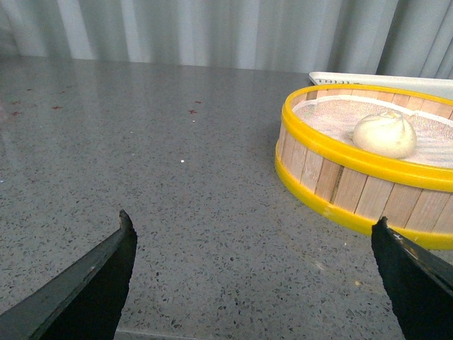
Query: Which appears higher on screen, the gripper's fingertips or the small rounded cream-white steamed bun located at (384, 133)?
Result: In the picture, the small rounded cream-white steamed bun located at (384, 133) appears higher than the gripper's fingertips.
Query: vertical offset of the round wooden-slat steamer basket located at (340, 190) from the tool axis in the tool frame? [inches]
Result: The up/down move of the end effector in its own frame that lines it up with the round wooden-slat steamer basket located at (340, 190) is 2.2 inches down.
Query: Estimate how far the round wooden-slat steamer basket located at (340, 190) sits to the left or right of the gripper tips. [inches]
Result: Maybe 3.3 inches to the right.
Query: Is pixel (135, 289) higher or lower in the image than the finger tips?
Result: Pixel (135, 289) is lower in the image.
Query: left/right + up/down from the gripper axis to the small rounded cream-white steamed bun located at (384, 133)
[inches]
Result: Go 5.6 inches to the right and 1.2 inches down.
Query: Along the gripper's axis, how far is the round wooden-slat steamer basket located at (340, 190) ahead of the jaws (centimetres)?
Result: Estimated 11.2 centimetres.
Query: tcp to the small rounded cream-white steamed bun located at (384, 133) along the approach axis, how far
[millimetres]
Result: 174 millimetres along the approach axis.
